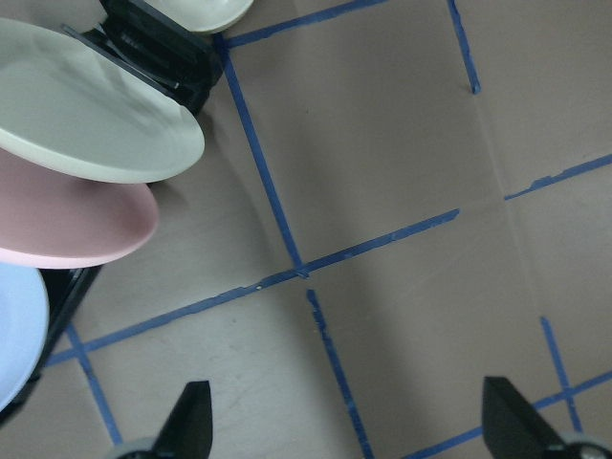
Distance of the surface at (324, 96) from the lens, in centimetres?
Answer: roughly 45.5 centimetres
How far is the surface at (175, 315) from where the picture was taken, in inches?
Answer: roughly 18.2 inches
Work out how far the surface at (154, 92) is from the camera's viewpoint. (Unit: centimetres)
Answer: roughly 41.0 centimetres
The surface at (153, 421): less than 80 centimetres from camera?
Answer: yes
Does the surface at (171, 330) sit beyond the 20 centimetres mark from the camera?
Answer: yes
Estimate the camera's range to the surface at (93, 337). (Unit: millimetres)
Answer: roughly 454 millimetres
